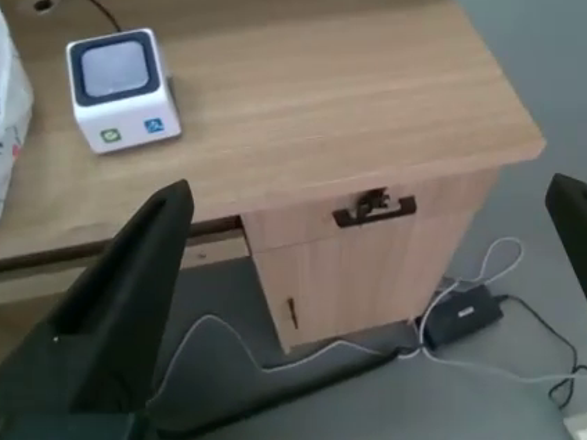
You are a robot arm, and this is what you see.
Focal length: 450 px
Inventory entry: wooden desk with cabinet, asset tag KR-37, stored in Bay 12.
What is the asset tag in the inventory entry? The asset tag is KR-37.
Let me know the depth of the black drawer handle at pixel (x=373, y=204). 55.4 cm.
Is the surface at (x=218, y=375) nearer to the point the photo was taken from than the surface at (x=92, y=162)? No.
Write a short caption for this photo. Gripper near a wooden desk
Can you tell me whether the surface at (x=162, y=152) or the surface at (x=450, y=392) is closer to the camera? The surface at (x=162, y=152).
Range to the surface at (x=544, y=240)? 125.3 cm.
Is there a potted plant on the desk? No, there is no potted plant on the desk.
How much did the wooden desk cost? I can't tell the desk's price from the photo.
